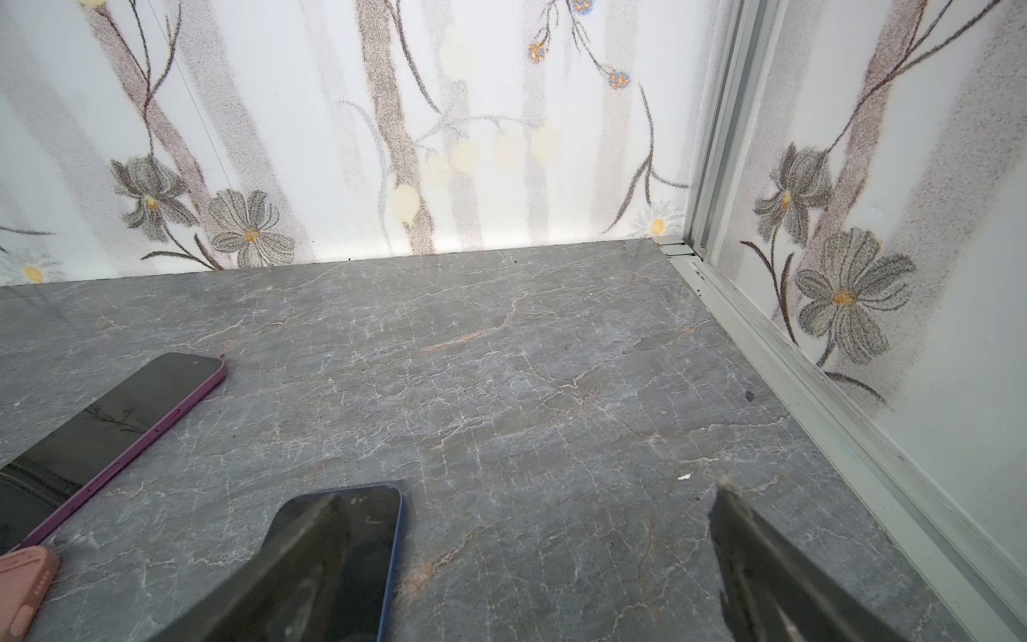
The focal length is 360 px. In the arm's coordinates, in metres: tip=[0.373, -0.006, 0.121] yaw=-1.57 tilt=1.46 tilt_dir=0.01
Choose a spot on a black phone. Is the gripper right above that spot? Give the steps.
Black phone: at (108, 435)
Spot straight below the gripper: below the image
Gap right in the image ≈ -0.289 m
Gap up in the image ≈ 0.113 m
Image right, in the arm's axes = (cos(yaw), sin(yaw)) = (cos(-1.57), sin(-1.57)) = (0.001, -1.000)
Image up, in the arm's axes = (-sin(yaw), cos(yaw)) = (1.000, 0.001)
Move = gap right × image right + gap up × image up = -0.289 × (0.001, -1.000) + 0.113 × (1.000, 0.001) = (0.113, 0.289) m
Goal = tip + move = (0.373, -0.006) + (0.113, 0.289) = (0.486, 0.283) m
Length of the move = √(0.113² + 0.289²) = 0.310 m
Lined up (within 0.02 m)? 0.310 ≥ 0.02, so no
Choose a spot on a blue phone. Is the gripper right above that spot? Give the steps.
Blue phone: at (372, 504)
Spot straight below the gripper: below the image
Gap right in the image ≈ -0.090 m
Gap up in the image ≈ 0.063 m
Image right, in the arm's axes = (cos(yaw), sin(yaw)) = (cos(-1.57), sin(-1.57)) = (0.001, -1.000)
Image up, in the arm's axes = (-sin(yaw), cos(yaw)) = (1.000, 0.001)
Move = gap right × image right + gap up × image up = -0.090 × (0.001, -1.000) + 0.063 × (1.000, 0.001) = (0.063, 0.090) m
Goal = tip + move = (0.373, -0.006) + (0.063, 0.090) = (0.436, 0.084) m
Length of the move = √(0.063² + 0.090²) = 0.110 m
Lined up (within 0.02 m)? 0.110 ≥ 0.02, so no
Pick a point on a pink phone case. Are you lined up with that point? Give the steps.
Pink phone case: at (147, 437)
Spot straight below the gripper: below the image
Gap right in the image ≈ -0.264 m
Gap up in the image ≈ 0.113 m
Image right, in the arm's axes = (cos(yaw), sin(yaw)) = (cos(-1.57), sin(-1.57)) = (0.001, -1.000)
Image up, in the arm's axes = (-sin(yaw), cos(yaw)) = (1.000, 0.001)
Move = gap right × image right + gap up × image up = -0.264 × (0.001, -1.000) + 0.113 × (1.000, 0.001) = (0.113, 0.264) m
Goal = tip + move = (0.373, -0.006) + (0.113, 0.264) = (0.486, 0.258) m
Length of the move = √(0.113² + 0.264²) = 0.287 m
Lined up (within 0.02 m)? 0.287 ≥ 0.02, so no
